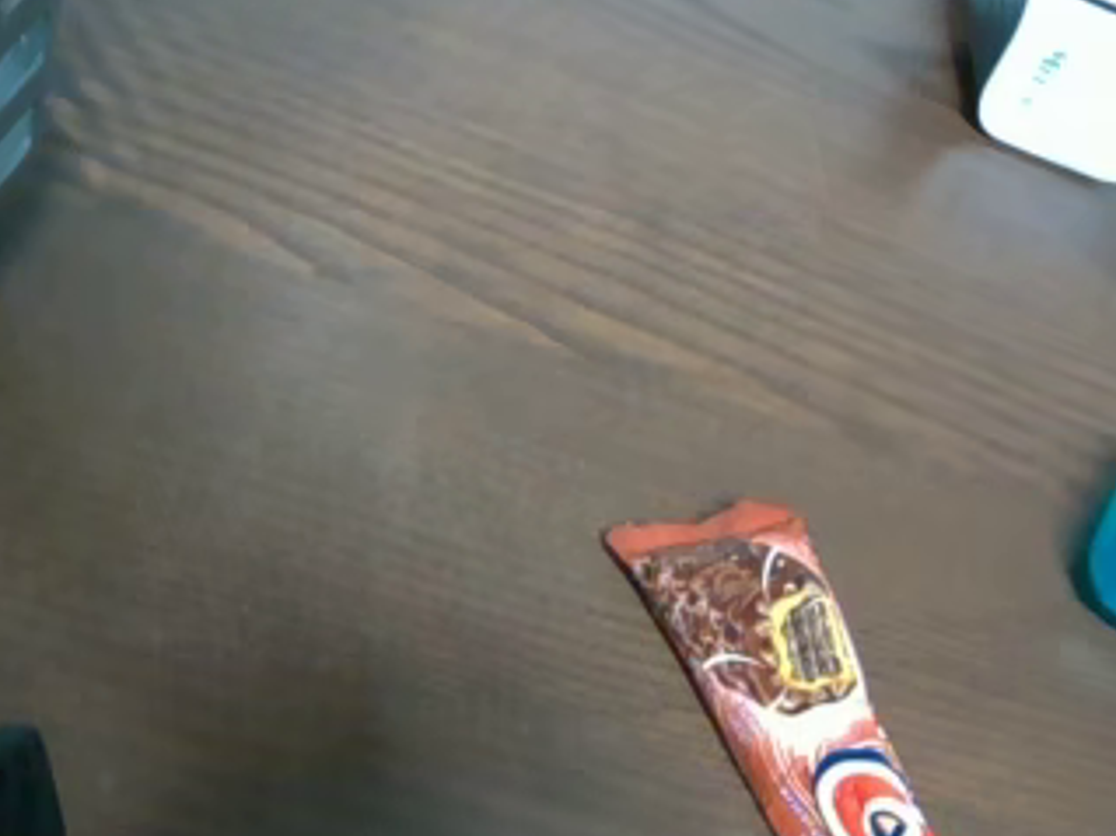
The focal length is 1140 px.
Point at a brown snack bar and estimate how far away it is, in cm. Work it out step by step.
Position in the image: (729, 571)
Edge pixels: (766, 819), (890, 747)
Span in the image = sqrt((890 - 766)^2 + (819 - 747)^2) = 143 px
Physical span: about 3.2 cm
Distance = focal length * physical span / span in the image = 1140 * 3.2 / 143 = 25.5 cm
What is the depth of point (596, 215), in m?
0.37
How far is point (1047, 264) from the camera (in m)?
0.45
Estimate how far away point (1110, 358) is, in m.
0.42
